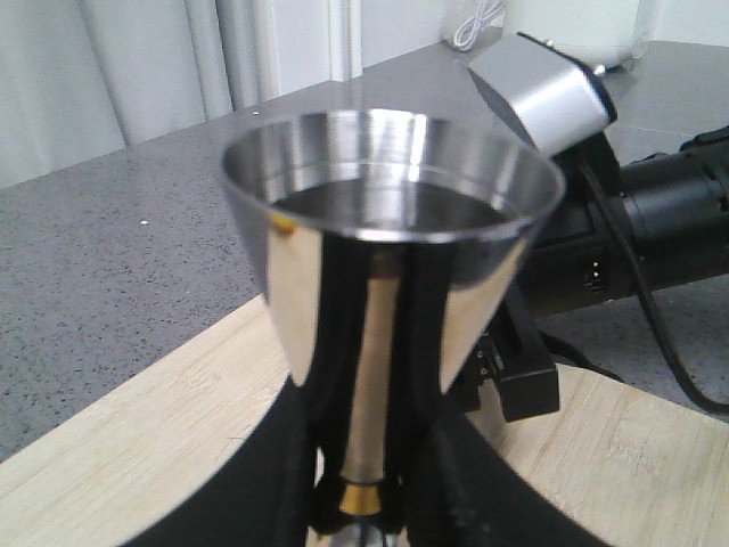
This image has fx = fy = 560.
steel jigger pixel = (x=386, y=241)
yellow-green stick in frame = No.
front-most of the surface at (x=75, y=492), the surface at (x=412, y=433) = The surface at (x=412, y=433).
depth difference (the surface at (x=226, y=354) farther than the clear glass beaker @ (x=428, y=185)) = Not in the image.
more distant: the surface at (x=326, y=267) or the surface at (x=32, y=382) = The surface at (x=32, y=382).
